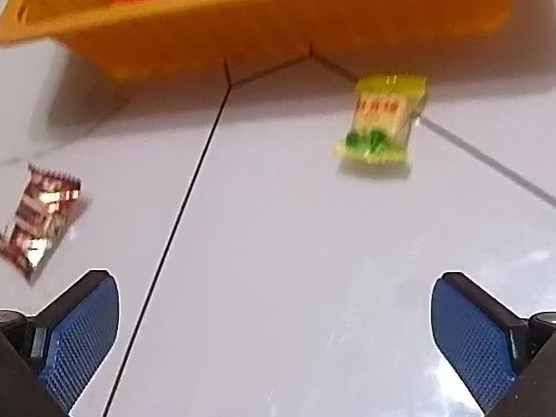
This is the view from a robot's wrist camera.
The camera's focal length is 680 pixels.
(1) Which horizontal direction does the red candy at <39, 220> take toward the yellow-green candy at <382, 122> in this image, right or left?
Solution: Right.
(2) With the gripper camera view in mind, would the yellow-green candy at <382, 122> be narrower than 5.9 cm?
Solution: Yes.
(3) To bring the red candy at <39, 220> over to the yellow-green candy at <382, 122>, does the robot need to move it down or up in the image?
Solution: Up.
